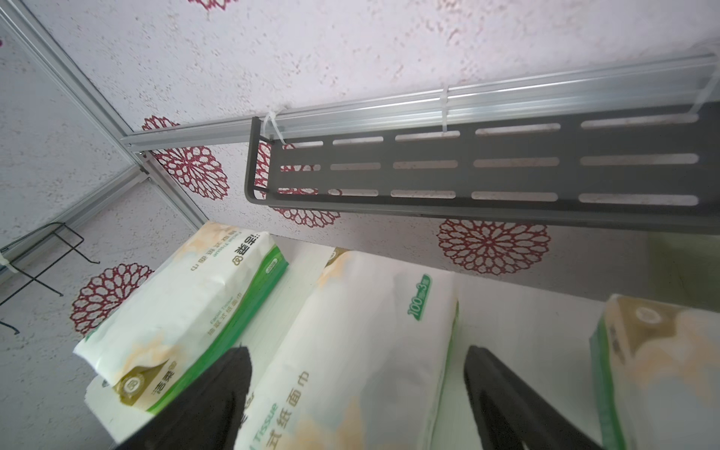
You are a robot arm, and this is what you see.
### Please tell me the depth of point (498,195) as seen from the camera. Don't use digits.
Two hundred sixty millimetres.

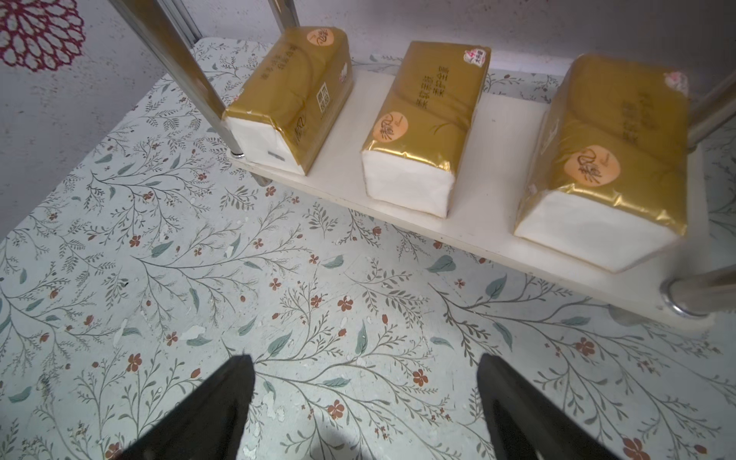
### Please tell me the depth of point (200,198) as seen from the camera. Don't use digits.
Four hundred four millimetres.

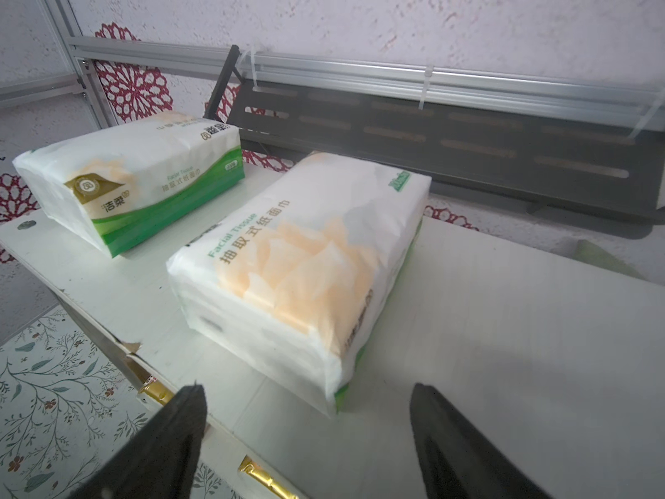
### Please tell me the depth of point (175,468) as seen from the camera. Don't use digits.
Seventy-seven millimetres.

